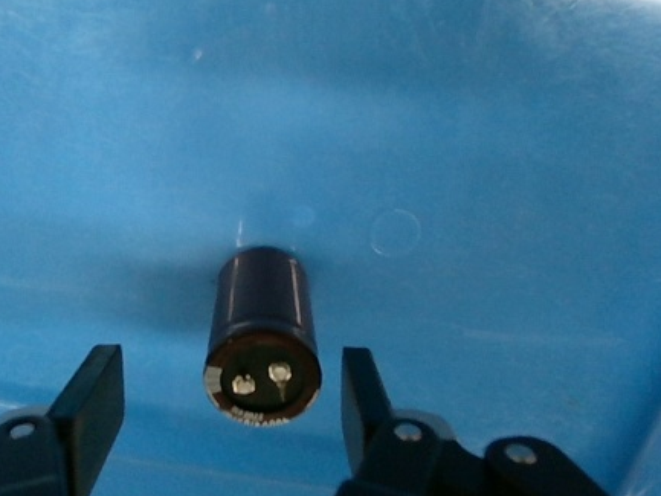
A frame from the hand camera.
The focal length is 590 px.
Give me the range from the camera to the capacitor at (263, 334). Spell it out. Six inches.
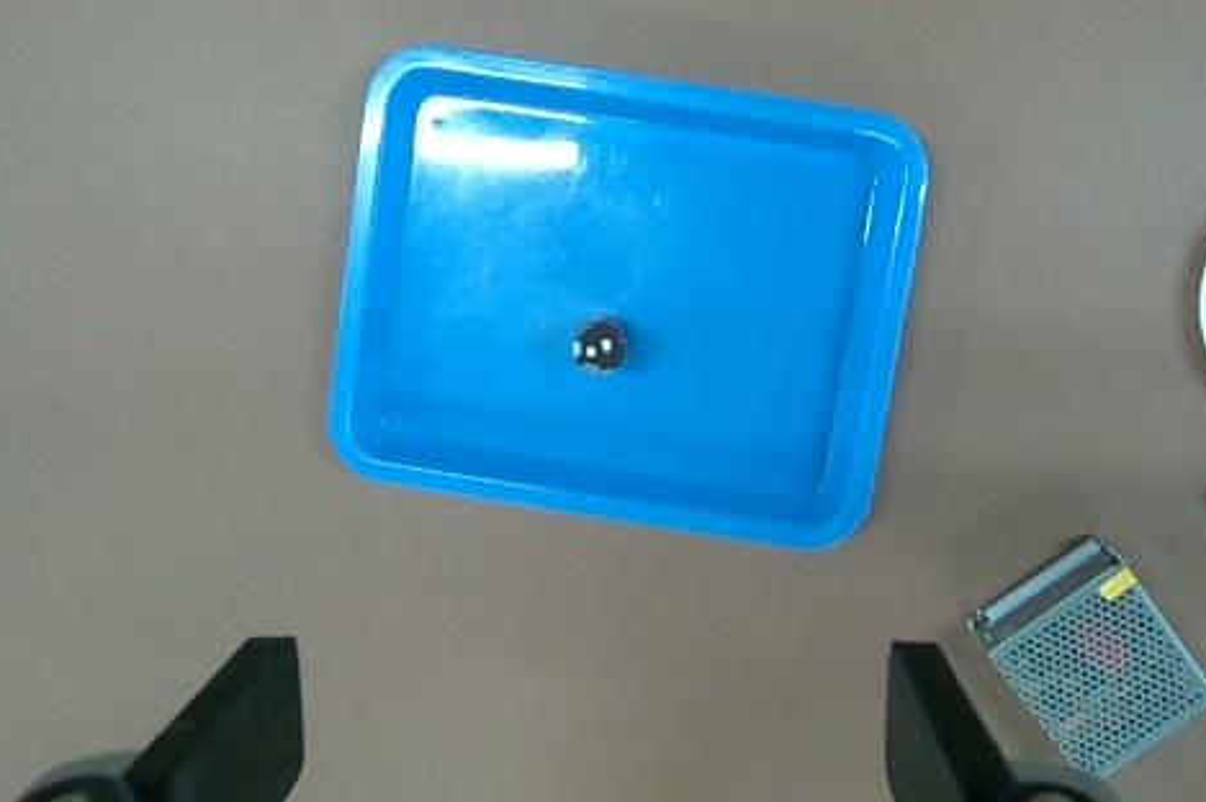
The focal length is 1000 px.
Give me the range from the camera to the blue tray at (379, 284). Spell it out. Twenty-four inches.
